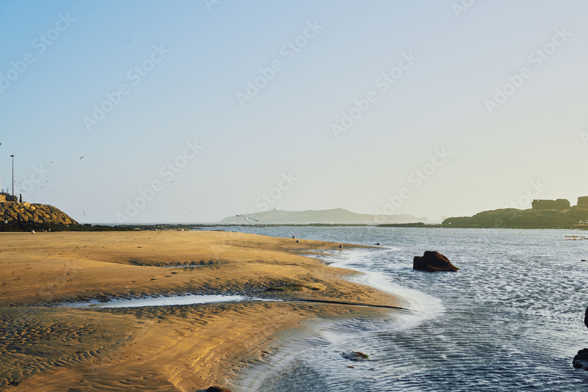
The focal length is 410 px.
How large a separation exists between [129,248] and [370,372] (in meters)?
25.2

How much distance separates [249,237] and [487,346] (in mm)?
44939

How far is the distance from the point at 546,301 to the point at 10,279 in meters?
21.9

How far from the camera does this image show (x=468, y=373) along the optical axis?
28.3 feet

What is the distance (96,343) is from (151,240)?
31611 millimetres

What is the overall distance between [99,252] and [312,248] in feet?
84.3

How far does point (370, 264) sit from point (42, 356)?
27.8 meters

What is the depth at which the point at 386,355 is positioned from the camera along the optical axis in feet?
32.4

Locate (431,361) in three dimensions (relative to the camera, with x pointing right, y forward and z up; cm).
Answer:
(327, 942, -395)

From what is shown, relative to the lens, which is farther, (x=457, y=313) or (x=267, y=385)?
(x=457, y=313)

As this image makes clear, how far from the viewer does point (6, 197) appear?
3257 inches

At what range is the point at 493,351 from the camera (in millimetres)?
10224

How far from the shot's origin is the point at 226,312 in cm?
1307

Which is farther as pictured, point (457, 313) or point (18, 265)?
point (18, 265)

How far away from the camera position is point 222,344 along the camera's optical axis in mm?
10087

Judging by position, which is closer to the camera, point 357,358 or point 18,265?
point 357,358

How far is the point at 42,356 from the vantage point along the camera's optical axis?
7.99 meters

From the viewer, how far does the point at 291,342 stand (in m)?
10.9

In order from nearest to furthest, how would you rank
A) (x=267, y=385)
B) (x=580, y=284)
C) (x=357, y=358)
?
1. (x=267, y=385)
2. (x=357, y=358)
3. (x=580, y=284)

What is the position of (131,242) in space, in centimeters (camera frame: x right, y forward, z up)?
(-1376, 3593, -401)

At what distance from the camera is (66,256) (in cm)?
2333

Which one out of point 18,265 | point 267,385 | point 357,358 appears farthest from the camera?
point 18,265

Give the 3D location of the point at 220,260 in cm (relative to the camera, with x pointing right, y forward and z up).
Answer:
(-464, 2660, -421)
